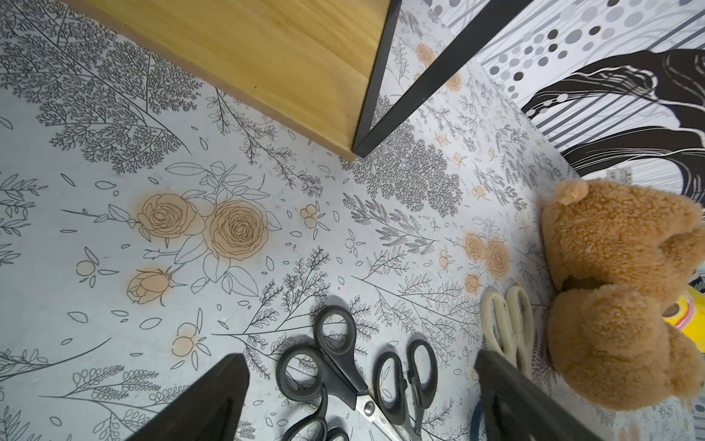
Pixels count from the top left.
The side-to-side move that centers the gripper on the brown teddy bear at pixel (618, 267) is 280 mm to the right.
Seen from the camera, the brown teddy bear at pixel (618, 267) lies at a depth of 266 mm.
